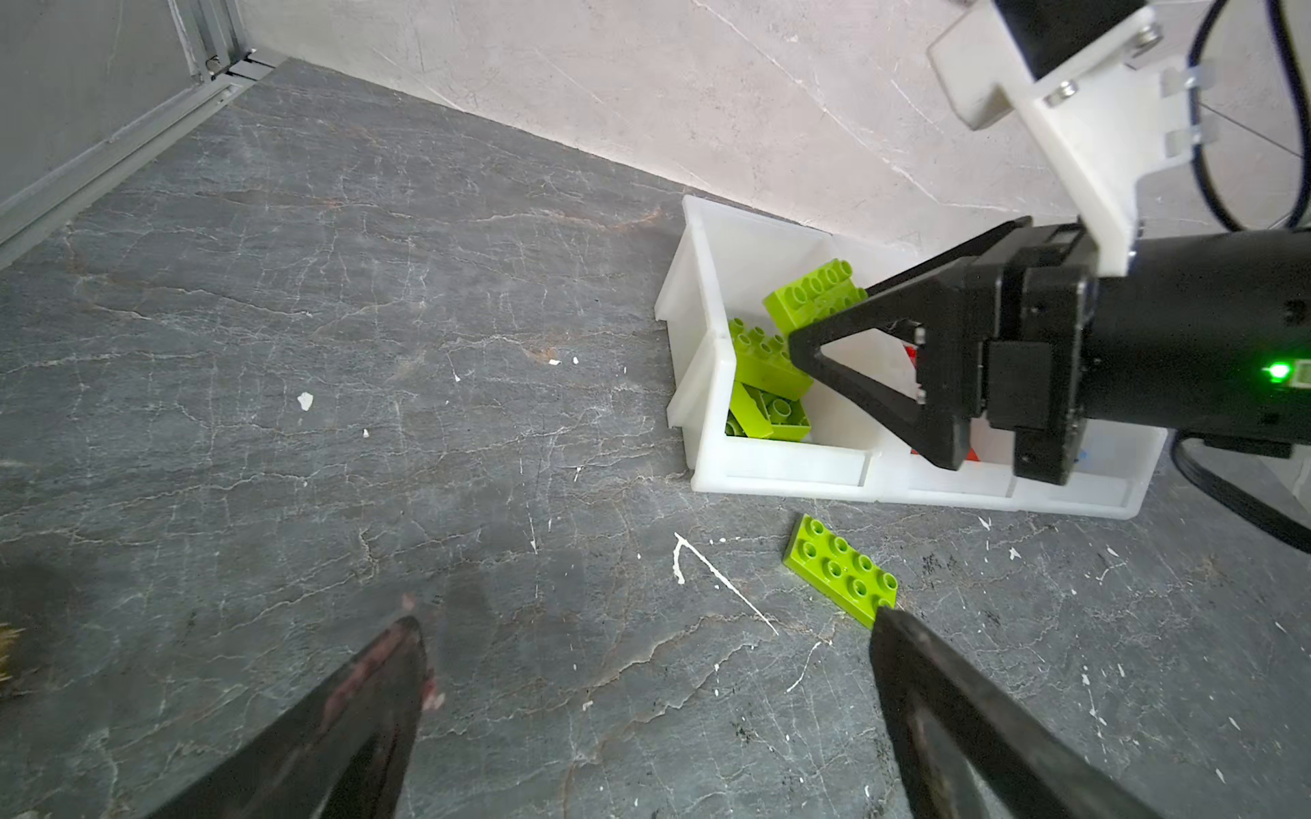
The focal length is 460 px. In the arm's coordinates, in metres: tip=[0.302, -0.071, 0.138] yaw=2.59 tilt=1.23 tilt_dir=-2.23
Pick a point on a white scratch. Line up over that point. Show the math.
White scratch: at (715, 581)
Spot straight below the gripper: (559, 747)
Error right in the image ≈ 0.073 m
Error up in the image ≈ 0.068 m
Image right, in the arm's axes = (cos(yaw), sin(yaw)) = (cos(2.59), sin(2.59)) = (-0.852, 0.524)
Image up, in the arm's axes = (-sin(yaw), cos(yaw)) = (-0.524, -0.852)
Move = error right * image right + error up * image up = 0.073 * (-0.852, 0.524) + 0.068 * (-0.524, -0.852) = (-0.098, -0.020) m
New position = tip + move = (0.302, -0.071) + (-0.098, -0.020) = (0.204, -0.091) m
Length of the move = sqrt((-0.098)^2 + (-0.020)^2) = 0.100 m
Lined up already (within 0.02 m)? 0.100 >= 0.02, so no
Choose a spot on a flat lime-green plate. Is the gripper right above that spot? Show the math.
Flat lime-green plate: at (840, 570)
Spot straight below the gripper: (559, 747)
Error right in the image ≈ 0.145 m
Error up in the image ≈ 0.077 m
Image right, in the arm's axes = (cos(yaw), sin(yaw)) = (cos(2.59), sin(2.59)) = (-0.852, 0.524)
Image up, in the arm's axes = (-sin(yaw), cos(yaw)) = (-0.524, -0.852)
Move = error right * image right + error up * image up = 0.145 * (-0.852, 0.524) + 0.077 * (-0.524, -0.852) = (-0.164, 0.010) m
New position = tip + move = (0.302, -0.071) + (-0.164, 0.010) = (0.138, -0.061) m
Length of the move = sqrt((-0.164)^2 + 0.010^2) = 0.164 m
Lined up (within 0.02 m)? 0.164 >= 0.02, so no
